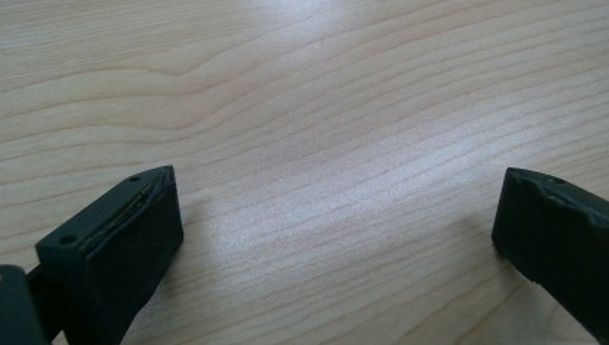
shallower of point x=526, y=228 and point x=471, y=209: point x=526, y=228
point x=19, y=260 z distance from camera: 93mm
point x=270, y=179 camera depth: 104mm
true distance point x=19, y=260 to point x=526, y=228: 137mm
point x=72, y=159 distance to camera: 106mm
